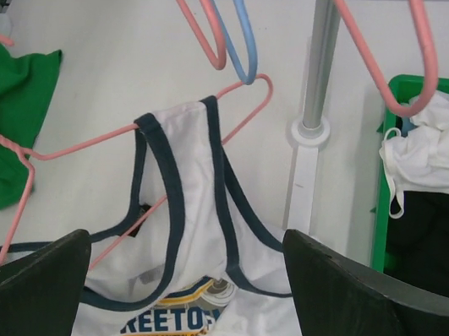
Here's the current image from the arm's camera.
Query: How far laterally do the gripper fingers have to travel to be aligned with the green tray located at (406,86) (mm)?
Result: right: 292mm
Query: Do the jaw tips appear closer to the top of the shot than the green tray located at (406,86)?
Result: no
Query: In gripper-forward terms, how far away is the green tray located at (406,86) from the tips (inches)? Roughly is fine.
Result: around 12in
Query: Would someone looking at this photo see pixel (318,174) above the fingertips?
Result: yes
